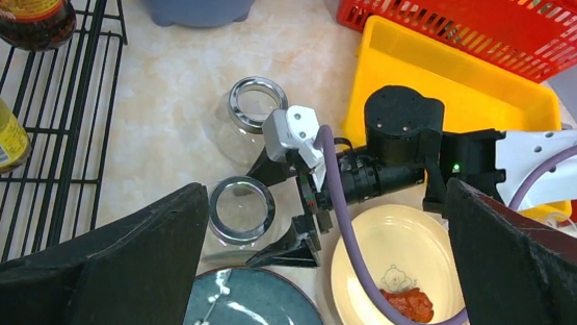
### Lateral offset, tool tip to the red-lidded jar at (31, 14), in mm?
241 mm left

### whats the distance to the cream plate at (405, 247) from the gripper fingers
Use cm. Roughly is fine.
44 cm

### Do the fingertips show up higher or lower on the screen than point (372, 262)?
higher

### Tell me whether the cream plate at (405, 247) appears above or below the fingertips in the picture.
below

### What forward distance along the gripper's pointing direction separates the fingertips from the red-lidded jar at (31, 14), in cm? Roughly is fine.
21 cm

